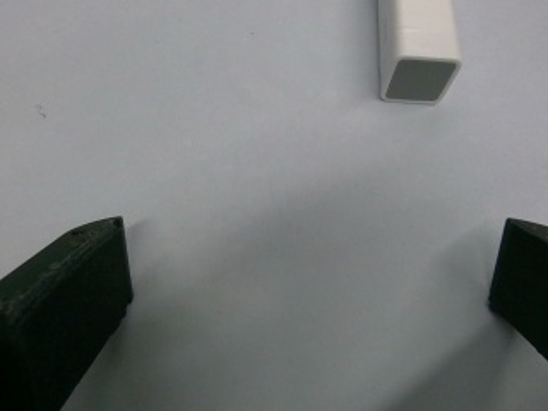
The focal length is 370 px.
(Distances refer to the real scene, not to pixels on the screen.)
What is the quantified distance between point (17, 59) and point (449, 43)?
0.499ft

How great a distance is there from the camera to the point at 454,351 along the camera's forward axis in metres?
0.093

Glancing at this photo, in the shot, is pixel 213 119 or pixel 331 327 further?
pixel 213 119

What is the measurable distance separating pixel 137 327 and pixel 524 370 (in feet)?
0.315

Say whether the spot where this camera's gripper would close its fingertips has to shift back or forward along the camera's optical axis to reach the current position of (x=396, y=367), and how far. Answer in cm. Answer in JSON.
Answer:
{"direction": "back", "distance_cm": 2.2}

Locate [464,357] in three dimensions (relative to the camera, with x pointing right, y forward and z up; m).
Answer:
(0.048, 0.092, -0.038)

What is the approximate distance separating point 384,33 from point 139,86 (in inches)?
3.41

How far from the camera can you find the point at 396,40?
11.3 centimetres

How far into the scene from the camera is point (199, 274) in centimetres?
10.3

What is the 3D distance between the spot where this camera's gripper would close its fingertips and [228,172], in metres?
0.031

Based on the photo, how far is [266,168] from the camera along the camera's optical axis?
0.116 metres

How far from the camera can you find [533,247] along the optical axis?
73 millimetres

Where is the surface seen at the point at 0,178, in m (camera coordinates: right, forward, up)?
(-0.086, 0.117, 0.008)

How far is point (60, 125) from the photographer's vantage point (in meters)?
0.126

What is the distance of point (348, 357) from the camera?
0.093 meters

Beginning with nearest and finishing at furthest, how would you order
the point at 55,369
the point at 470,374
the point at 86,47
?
1. the point at 55,369
2. the point at 470,374
3. the point at 86,47

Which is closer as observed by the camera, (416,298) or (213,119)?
(416,298)

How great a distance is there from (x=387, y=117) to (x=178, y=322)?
91 mm

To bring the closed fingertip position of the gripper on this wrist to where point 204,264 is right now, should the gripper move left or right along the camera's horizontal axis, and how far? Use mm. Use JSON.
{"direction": "left", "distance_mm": 30}

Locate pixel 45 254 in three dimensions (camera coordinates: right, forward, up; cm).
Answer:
(-4.3, 7.0, -0.9)

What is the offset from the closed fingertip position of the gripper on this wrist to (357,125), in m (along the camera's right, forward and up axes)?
(0.017, 0.009, 0.034)

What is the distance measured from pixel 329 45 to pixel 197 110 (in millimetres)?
56

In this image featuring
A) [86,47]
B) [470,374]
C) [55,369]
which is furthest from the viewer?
[86,47]

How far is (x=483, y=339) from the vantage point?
9.3 cm

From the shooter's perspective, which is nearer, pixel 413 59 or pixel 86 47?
pixel 413 59

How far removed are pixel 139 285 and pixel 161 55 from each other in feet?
0.282

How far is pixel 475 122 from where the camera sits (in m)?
0.122
